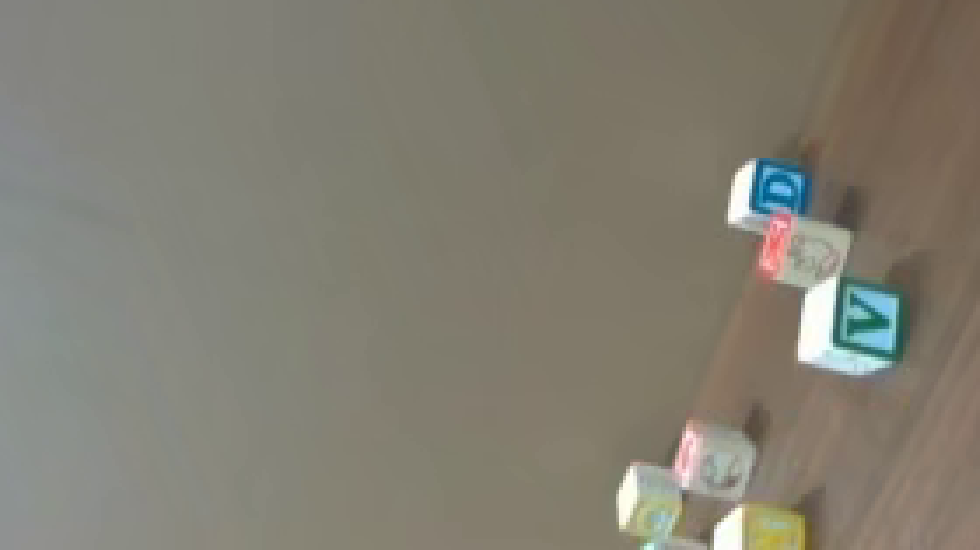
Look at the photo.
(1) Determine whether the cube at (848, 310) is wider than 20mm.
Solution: Yes.
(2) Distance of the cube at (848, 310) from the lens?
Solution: The depth is 436mm.
